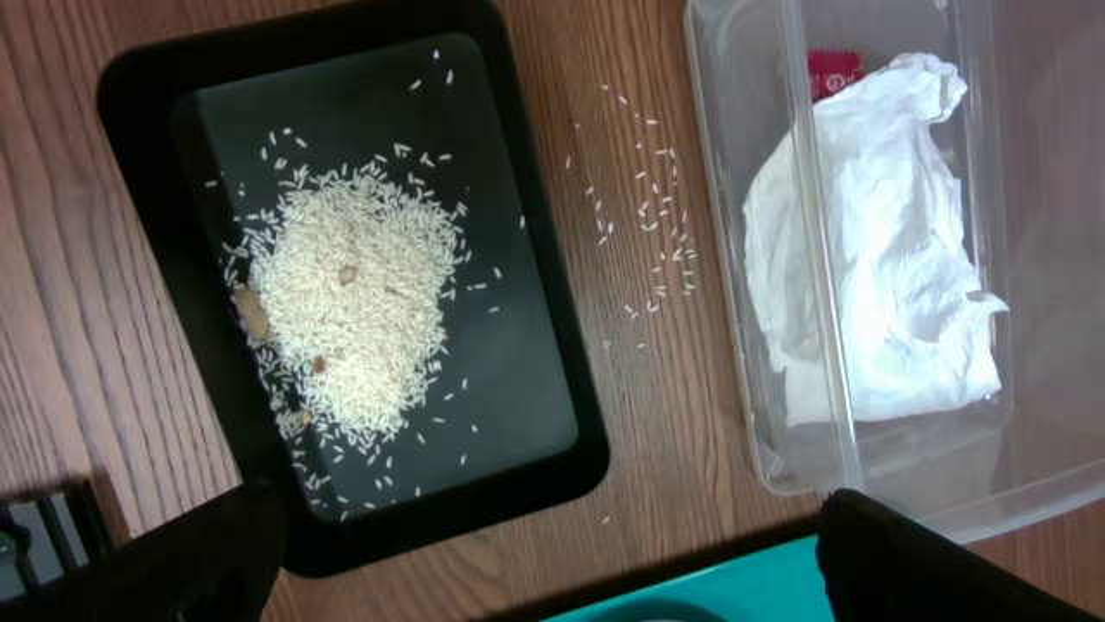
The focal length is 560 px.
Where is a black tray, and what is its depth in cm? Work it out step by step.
Position in the image: (313, 71)
Edge pixels: (183, 324), (553, 232)
Apparent span = √((553 - 183)² + (324 - 232)²) = 381 px
True span ≈ 20.7 cm
Distance = focal length · true span / apparent span = 560 · 20.7 / 381 = 30.4 cm
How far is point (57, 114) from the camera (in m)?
0.278
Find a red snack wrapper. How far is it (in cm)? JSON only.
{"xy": [834, 66], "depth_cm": 29.2}
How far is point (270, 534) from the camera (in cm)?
9.1
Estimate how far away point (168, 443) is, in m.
0.310
